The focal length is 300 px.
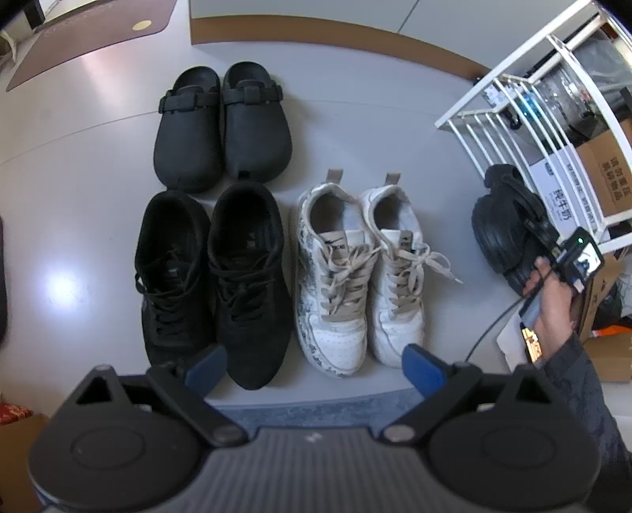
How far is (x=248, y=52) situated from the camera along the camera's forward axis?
49.9cm

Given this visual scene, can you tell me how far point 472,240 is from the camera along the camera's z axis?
0.541 metres

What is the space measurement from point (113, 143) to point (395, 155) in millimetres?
548

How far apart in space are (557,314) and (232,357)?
1.567ft

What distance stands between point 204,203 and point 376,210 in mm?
271

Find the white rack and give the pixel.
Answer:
(525, 91)

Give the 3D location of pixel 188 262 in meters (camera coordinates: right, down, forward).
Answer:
(-0.160, -0.017, 0.344)

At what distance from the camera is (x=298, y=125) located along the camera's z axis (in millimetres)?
491

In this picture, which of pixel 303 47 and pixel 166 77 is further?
pixel 303 47

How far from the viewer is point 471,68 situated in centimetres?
60.0

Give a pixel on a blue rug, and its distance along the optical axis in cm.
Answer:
(316, 406), 41.3 cm

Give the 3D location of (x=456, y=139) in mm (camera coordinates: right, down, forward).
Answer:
(345, -332, 588)

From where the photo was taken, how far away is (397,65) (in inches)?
23.39

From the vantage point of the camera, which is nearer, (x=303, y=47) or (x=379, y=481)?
(x=379, y=481)

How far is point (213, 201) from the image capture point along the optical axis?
1.404ft

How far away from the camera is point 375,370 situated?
17.54 inches

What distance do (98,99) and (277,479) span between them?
711 mm

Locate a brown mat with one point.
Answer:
(79, 35)

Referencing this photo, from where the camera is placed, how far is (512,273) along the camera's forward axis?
0.442 metres

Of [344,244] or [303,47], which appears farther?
[303,47]
